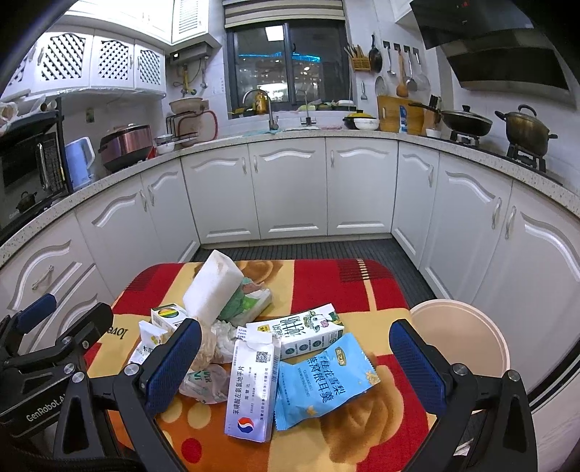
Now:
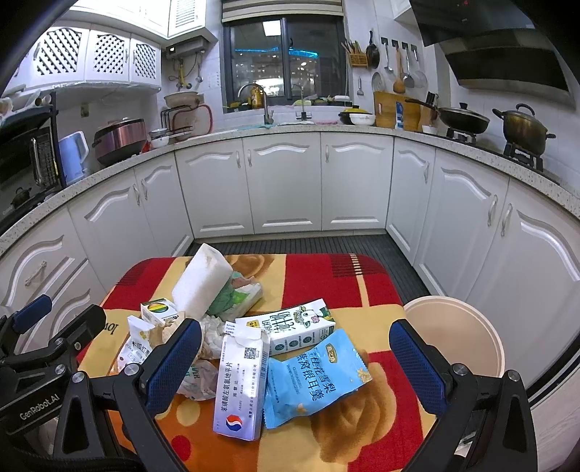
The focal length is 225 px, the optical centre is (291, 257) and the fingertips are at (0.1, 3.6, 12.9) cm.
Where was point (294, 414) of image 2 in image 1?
[304, 416]
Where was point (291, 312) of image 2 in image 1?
[301, 317]
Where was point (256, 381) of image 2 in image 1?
[267, 384]
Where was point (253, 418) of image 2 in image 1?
[265, 420]
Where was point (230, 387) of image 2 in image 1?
[242, 391]
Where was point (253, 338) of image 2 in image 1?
[264, 342]
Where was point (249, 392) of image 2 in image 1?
[261, 395]
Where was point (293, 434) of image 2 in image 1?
[303, 436]
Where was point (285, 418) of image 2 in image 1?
[296, 420]
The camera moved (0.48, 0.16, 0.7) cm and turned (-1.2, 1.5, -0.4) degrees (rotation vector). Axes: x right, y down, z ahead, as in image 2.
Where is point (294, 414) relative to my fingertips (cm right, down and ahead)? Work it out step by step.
Same point in image 1: (304, 416)
Lens distortion: too large to triangulate
Depth ≈ 18.3 cm
Right of the camera ≈ 0.3 cm
Down from the camera ≈ 15.4 cm
Offset = (right, down, depth) − fingertips = (0.3, 15.4, 18.3) − (0.1, 3.6, 12.9) = (0.2, 11.8, 5.4) cm
Between the fingers? no
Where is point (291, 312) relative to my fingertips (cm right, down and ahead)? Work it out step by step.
Same point in image 1: (301, 317)
Lens distortion: small
With the camera's turn undone = (301, 317) rotated by (1.2, -1.5, 0.4) degrees = (295, 312)
Shift in x = 295 − 291 = 4 px, too small to triangulate
Depth ≈ 27.3 cm
Right of the camera = (x − centre x) × depth / focal length = (291 − 291) × 27.3 / 225 = 0.0 cm
Down from the camera = (y − centre y) × depth / focal length = (312 − 257) × 27.3 / 225 = 6.7 cm
Offset = (right, down, depth) − fingertips = (0.0, 6.7, 27.3) − (0.1, 3.6, 12.9) = (-0.1, 3.1, 14.4) cm
Between the fingers? no
